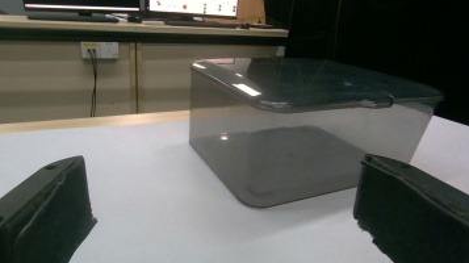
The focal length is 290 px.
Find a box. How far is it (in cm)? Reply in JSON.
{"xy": [310, 129], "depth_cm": 23.9}
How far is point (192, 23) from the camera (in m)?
1.679
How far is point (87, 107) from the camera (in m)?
1.445
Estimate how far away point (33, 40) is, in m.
1.214
